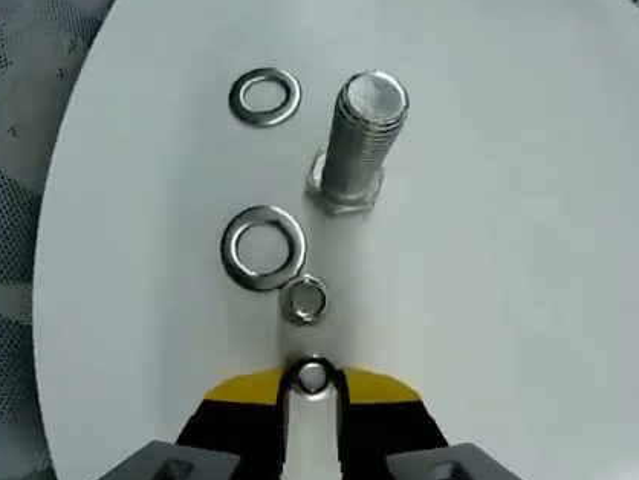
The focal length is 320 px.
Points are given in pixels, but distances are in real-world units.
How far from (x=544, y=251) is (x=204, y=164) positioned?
180 millimetres

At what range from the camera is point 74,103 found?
0.145 m

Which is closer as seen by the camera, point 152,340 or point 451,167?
point 152,340

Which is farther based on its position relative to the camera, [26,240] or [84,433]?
[26,240]

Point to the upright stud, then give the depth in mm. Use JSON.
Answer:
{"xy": [363, 152], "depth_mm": 90}

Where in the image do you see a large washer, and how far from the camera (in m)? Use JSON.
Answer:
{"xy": [265, 246], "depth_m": 0.134}

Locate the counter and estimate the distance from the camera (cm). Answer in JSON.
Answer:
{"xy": [552, 242], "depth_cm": 14.6}

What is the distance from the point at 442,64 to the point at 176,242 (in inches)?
6.87

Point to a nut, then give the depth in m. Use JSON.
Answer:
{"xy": [304, 301], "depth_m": 0.131}

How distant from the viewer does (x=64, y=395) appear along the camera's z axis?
0.368 ft

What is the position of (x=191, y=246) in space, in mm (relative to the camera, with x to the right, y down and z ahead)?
(-55, 3, 133)

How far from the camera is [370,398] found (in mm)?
86

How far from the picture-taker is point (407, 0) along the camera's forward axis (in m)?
0.174

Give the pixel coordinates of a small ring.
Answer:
[312,375]

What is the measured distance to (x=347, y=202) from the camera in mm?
129

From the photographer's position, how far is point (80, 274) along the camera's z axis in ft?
0.414

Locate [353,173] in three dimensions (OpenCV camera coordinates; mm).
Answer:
(12, -22, 106)

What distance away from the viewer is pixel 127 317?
0.408 ft

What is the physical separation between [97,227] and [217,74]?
10.2cm

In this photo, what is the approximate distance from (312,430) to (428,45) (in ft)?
0.708

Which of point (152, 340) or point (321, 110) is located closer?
point (152, 340)

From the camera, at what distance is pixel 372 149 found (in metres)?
0.088
